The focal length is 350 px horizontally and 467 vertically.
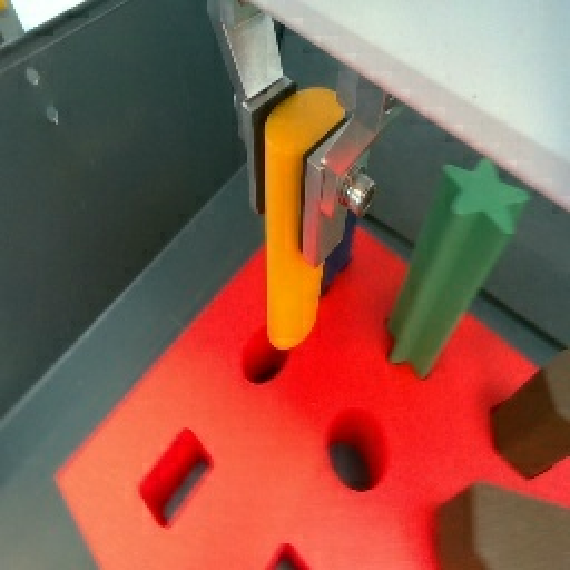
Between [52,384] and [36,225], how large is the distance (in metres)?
0.092

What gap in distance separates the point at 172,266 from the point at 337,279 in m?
0.155

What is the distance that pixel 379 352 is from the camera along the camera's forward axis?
224 millimetres

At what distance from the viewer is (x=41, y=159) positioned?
0.762ft

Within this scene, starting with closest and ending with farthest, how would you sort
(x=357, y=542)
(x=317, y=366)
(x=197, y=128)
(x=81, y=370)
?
(x=357, y=542) < (x=317, y=366) < (x=81, y=370) < (x=197, y=128)

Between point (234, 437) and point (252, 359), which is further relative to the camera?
point (252, 359)

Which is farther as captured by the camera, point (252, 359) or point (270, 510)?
point (252, 359)

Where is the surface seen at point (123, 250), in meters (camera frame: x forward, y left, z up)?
(0.296, 0.132, 0.022)

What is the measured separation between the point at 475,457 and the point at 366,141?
161mm

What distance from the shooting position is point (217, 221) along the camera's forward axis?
1.126ft

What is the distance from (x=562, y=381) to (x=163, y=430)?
20.6 cm

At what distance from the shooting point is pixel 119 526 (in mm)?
178

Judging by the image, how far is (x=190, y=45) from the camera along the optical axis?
296 millimetres

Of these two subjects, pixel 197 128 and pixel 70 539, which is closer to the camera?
pixel 70 539

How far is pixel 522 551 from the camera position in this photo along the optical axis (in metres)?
0.131

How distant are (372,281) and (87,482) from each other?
0.201m

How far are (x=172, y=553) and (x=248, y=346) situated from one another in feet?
0.317

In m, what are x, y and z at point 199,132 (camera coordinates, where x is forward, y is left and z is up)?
(0.326, 0.075, 0.108)

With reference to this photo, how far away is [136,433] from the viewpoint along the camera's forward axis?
7.89 inches

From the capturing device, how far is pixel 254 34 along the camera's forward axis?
12.3 centimetres

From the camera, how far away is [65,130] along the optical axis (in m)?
0.239

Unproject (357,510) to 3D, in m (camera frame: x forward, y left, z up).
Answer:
(0.182, -0.042, -0.089)

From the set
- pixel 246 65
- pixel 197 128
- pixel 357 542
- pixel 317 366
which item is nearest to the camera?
pixel 246 65
